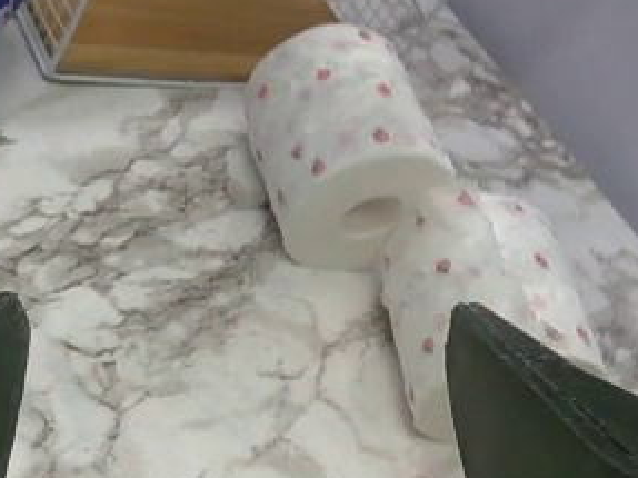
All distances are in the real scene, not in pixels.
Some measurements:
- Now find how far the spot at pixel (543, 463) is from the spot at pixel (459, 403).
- roughly 35 mm
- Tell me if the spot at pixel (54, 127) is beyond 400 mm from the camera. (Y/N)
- Y
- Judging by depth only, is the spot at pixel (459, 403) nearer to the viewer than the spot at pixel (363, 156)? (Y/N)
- Y
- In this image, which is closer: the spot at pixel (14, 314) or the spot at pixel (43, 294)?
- the spot at pixel (14, 314)
